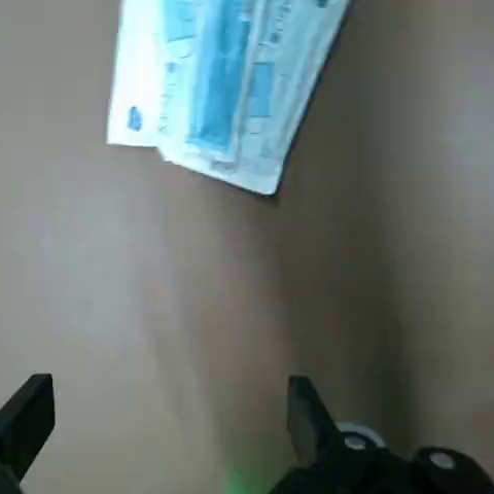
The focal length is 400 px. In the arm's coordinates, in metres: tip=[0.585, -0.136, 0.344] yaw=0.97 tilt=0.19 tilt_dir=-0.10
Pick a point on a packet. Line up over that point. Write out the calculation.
Packet: at (218, 92)
Where the gripper would land: (166, 211)
Offset right in the picture ≈ 0.060 m
Offset up in the picture ≈ 0.136 m
Picture right, in the arm's axes = (cos(yaw), sin(yaw)) = (cos(0.97), sin(0.97)) = (0.565, 0.825)
Picture up, in the arm's axes = (-sin(yaw), cos(yaw)) = (-0.825, 0.565)
Move = offset right · picture right + offset up · picture up = 0.060 · (0.565, 0.825) + 0.136 · (-0.825, 0.565) = (-0.078, 0.126) m
Goal = tip + move = (0.585, -0.136) + (-0.078, 0.126) = (0.507, -0.010) m
Length of the move = √((-0.078)² + 0.126²) = 0.148 m
Lined up before the move (within 0.02 m)? 0.148 ≥ 0.02, so no
